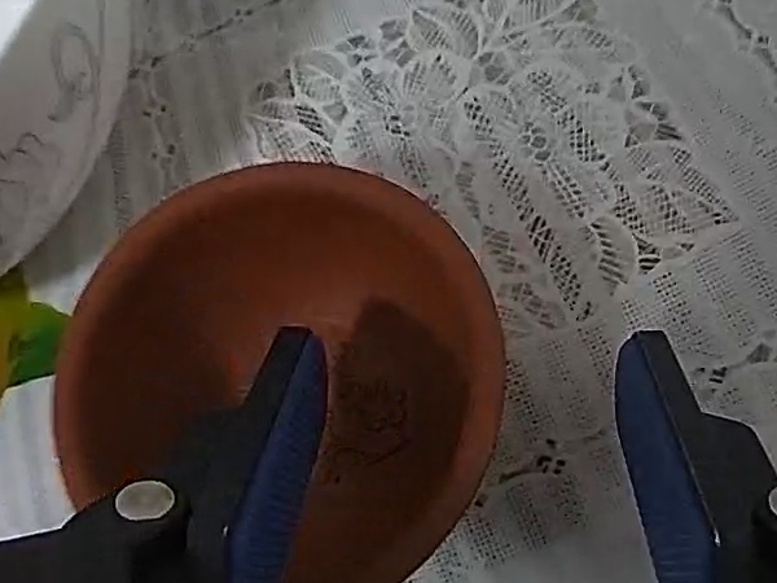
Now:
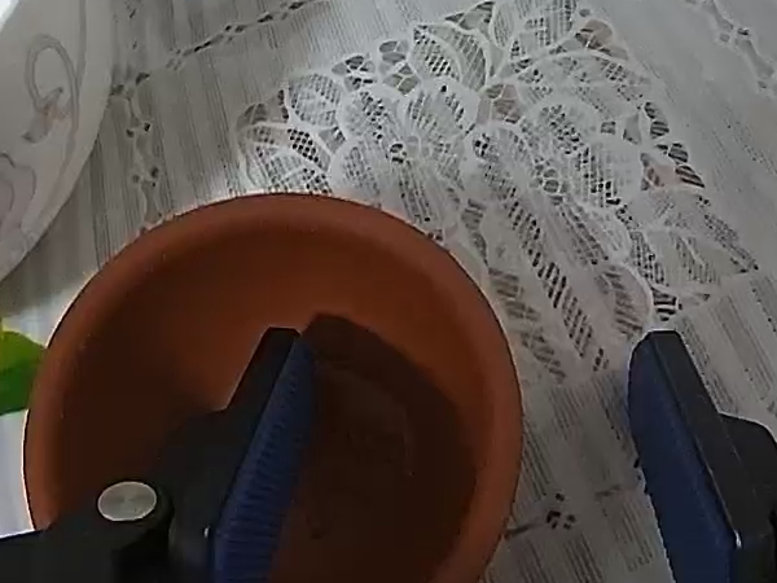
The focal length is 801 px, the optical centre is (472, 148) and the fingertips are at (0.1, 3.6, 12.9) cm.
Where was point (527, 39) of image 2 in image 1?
[518, 15]
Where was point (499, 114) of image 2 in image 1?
[489, 78]
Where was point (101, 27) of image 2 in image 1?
[119, 14]
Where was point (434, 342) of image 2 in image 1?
[429, 300]
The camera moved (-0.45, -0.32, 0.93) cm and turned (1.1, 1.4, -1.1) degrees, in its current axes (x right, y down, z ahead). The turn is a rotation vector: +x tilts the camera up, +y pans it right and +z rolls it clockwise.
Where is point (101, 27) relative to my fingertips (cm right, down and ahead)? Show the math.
Match in image 1: (119, 14)
Lens distortion: too large to triangulate
Estimated depth ≈ 13.4 cm
Right of the camera ≈ -6.8 cm
Down from the camera ≈ -2.2 cm
From the fingertips = (right, down, depth) − fingertips = (-6.8, -2.2, 13.4) − (0.1, 3.6, 12.9) = (-6.9, -5.8, 0.5) cm
Would closing now pinch that exact spot? no
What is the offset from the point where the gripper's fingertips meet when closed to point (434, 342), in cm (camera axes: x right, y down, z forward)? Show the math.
Match in image 1: (429, 300)
Lens distortion: too large to triangulate
Estimated depth ≈ 10.5 cm
Right of the camera = (x − centre x) × depth ÷ focal length = (434 − 472) × 10.5 ÷ 801 = -0.5 cm
Down from the camera = (y − centre y) × depth ÷ focal length = (342 − 148) × 10.5 ÷ 801 = 2.5 cm
From the fingertips = (right, down, depth) − fingertips = (-0.5, 2.5, 10.5) − (0.1, 3.6, 12.9) = (-0.6, -1.1, -2.4) cm
Would closing now pinch that exact spot? maybe
